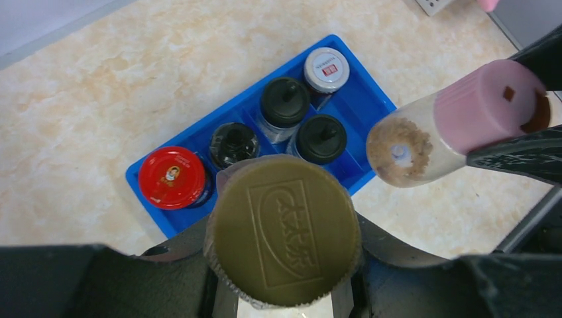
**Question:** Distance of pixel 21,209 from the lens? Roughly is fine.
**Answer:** It's 0.39 m away.

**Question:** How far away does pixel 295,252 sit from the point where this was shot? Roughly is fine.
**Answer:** Pixel 295,252 sits about 0.08 m away.

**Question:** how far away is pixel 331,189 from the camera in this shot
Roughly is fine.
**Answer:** Its depth is about 0.08 m.

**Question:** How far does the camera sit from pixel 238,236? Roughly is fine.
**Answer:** Roughly 0.08 m from the viewpoint.

